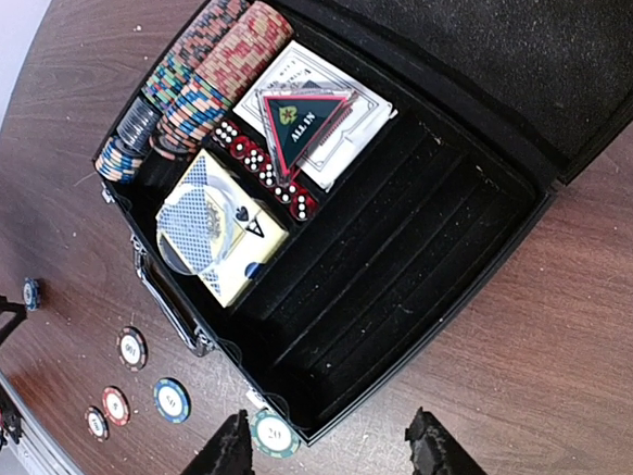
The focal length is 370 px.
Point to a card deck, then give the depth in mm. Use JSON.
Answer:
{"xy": [222, 226], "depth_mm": 232}

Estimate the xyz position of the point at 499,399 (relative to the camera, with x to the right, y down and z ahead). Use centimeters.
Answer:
(11.3, 10.1, 19.4)

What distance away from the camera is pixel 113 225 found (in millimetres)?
317

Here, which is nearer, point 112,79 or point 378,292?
point 378,292

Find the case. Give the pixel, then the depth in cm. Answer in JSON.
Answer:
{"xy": [406, 270], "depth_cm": 21.1}

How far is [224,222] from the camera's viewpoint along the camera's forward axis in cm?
23.2

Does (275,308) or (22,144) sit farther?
(22,144)

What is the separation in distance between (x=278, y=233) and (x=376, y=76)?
0.108 metres

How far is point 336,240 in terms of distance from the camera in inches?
8.97

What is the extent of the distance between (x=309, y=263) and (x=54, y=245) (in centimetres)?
32.8

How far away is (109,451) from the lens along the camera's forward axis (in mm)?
314

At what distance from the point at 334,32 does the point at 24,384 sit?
0.583 metres

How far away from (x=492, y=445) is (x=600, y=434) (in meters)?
0.077

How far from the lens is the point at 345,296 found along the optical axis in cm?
22.3

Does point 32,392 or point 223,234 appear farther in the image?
point 32,392

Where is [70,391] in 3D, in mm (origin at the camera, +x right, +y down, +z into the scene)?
(-290, 181, 340)

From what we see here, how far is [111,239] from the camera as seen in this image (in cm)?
31.7

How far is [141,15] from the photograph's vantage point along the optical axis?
1.099ft

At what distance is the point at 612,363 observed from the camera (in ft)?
0.553
